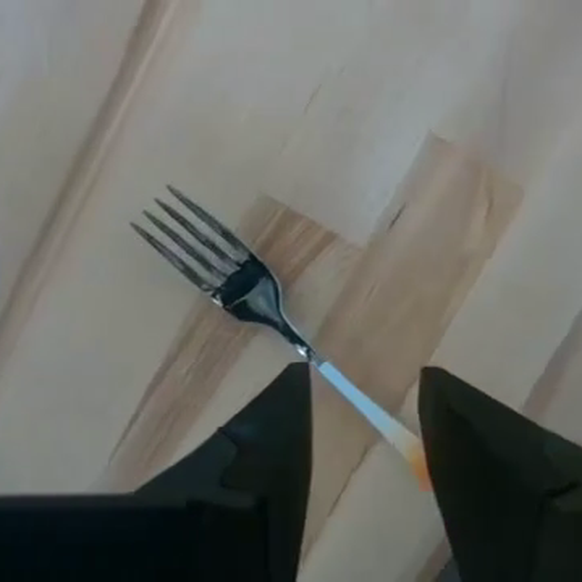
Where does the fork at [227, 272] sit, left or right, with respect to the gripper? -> Left
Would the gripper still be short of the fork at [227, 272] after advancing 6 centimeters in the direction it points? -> Yes
